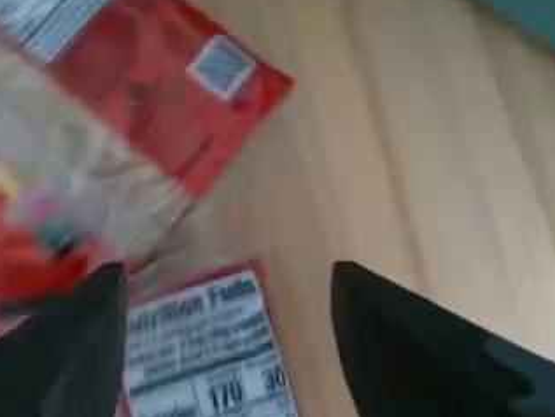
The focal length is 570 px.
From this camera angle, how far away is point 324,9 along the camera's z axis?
6.38 inches

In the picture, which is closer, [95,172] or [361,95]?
[95,172]

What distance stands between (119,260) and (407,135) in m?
0.085

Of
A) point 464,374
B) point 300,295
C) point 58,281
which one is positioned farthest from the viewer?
point 300,295

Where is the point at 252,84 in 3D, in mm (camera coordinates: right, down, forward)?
(-7, -32, 146)

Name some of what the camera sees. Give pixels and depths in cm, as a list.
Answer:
- flat red popcorn bag (195, 349): 14.1 cm

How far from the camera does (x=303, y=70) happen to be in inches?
6.28

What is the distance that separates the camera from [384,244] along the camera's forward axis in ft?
0.524

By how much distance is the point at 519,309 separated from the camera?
165mm

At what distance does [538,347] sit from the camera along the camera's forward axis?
0.165 metres

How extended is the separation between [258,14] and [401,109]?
4.8 centimetres

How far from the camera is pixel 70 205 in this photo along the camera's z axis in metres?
0.134

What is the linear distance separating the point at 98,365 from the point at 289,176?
8.8 cm

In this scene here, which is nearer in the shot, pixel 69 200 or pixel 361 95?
pixel 69 200

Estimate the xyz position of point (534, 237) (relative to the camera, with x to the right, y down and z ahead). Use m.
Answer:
(0.068, 0.008, 0.168)

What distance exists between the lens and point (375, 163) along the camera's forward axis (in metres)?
0.161

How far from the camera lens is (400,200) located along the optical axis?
0.162m

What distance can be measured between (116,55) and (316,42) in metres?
0.056
